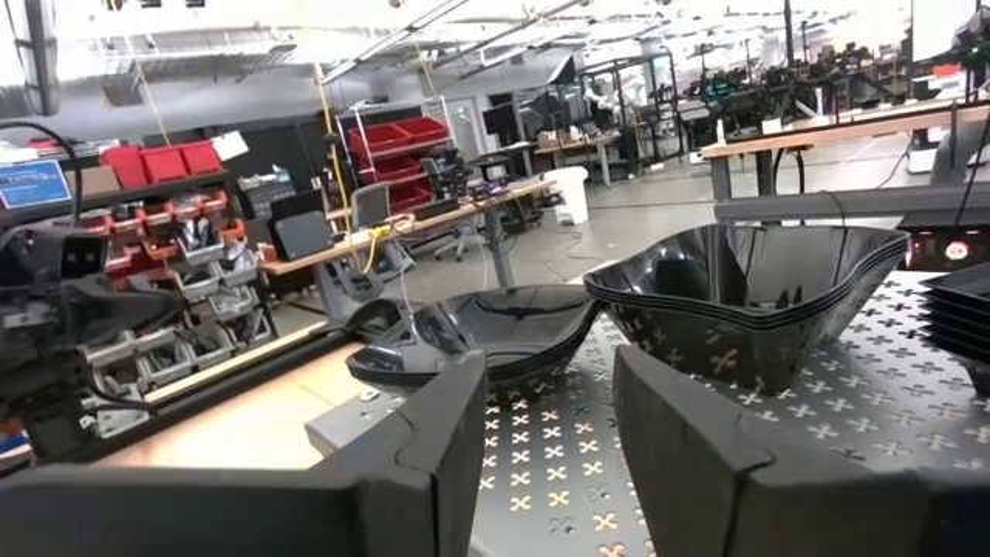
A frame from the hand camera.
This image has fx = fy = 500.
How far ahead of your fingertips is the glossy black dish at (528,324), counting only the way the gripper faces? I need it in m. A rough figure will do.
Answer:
0.09
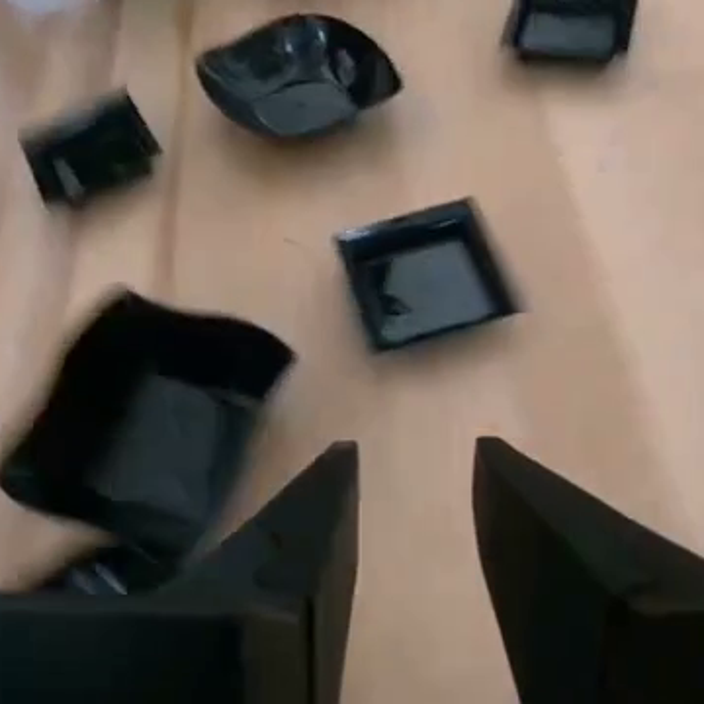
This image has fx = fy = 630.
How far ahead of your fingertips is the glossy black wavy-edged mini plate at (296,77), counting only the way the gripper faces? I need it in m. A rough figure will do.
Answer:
0.26
